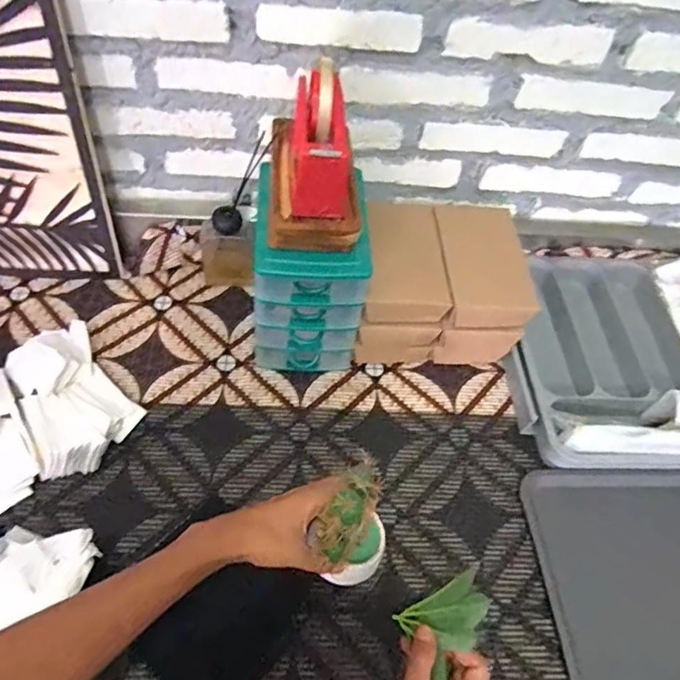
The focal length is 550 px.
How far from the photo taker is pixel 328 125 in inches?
23.45

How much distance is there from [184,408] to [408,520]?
323 mm

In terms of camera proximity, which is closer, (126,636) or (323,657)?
(126,636)

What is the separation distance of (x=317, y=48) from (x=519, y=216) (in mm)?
425

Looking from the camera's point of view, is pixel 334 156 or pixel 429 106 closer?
pixel 334 156

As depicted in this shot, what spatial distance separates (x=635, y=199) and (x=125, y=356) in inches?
31.60

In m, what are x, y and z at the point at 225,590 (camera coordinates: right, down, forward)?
(-0.125, 0.273, 0.590)

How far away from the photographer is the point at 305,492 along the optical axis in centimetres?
53.4

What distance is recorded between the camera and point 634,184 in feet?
2.761

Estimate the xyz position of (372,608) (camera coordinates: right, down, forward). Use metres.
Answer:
(0.034, 0.293, 0.602)

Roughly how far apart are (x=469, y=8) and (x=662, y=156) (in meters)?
0.377

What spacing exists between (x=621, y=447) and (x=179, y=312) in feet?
2.061

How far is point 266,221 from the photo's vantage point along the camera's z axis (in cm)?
62.3

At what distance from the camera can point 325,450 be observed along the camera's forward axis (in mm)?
709

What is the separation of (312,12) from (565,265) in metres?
0.544

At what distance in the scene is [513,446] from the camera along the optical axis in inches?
29.54

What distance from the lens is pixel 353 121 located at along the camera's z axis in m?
0.722

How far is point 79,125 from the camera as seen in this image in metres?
0.658

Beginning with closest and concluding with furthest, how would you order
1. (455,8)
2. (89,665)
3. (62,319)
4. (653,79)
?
(89,665)
(455,8)
(653,79)
(62,319)

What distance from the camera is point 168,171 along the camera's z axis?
78.3 cm

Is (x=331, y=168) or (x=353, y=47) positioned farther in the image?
(x=353, y=47)

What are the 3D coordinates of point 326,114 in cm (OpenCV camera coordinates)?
(-1.6, -24.5, 59.2)

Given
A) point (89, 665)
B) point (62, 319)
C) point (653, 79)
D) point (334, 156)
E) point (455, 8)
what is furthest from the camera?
point (62, 319)
